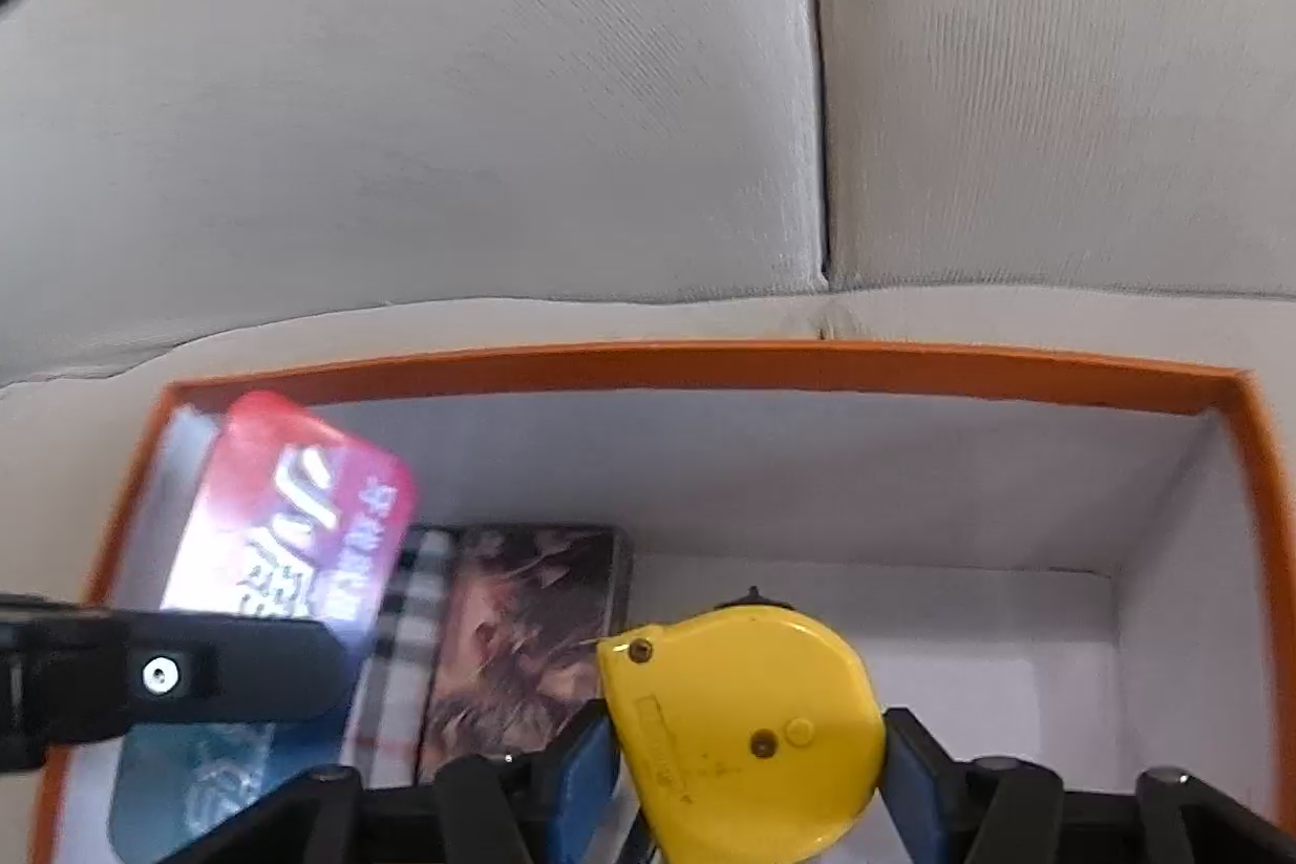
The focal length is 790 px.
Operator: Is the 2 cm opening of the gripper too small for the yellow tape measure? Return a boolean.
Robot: True
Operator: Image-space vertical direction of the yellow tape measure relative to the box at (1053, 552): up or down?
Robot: Down
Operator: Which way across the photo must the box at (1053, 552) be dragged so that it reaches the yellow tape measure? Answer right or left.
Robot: Left
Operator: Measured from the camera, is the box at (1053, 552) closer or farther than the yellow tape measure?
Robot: Farther
